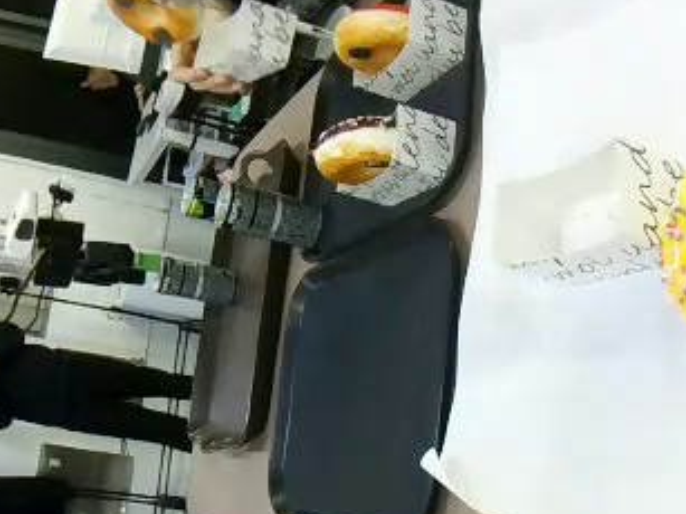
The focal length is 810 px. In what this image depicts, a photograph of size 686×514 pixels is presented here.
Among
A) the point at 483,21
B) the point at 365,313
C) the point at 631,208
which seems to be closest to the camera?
the point at 631,208

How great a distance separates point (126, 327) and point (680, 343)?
3.833 metres

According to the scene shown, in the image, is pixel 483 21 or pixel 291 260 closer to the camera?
pixel 483 21

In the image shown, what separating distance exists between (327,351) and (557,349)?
32.1 cm

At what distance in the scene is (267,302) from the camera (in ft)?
2.813

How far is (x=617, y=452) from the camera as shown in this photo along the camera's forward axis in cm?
36.1

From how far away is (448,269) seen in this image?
1.862 feet

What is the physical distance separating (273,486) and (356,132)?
0.336m

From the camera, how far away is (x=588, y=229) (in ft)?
1.217

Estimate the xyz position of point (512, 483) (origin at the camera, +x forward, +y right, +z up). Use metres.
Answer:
(0.413, 0.091, -0.118)

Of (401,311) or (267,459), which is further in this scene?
(267,459)

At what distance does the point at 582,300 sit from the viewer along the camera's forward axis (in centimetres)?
40.6

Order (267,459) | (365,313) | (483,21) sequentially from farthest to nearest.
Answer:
(267,459) → (365,313) → (483,21)

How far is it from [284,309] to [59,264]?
0.309m

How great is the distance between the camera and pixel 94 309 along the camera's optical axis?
3.927 m

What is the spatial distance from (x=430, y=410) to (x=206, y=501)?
50.5 centimetres

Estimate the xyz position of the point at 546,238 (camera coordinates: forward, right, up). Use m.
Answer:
(0.407, 0.103, 0.011)

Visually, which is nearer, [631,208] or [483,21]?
[631,208]

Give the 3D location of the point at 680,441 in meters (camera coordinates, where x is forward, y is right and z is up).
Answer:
(0.330, 0.149, -0.077)

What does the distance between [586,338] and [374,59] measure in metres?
0.341

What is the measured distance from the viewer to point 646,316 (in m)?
0.365

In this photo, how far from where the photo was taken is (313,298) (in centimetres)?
75.9

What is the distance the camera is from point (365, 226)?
2.286ft
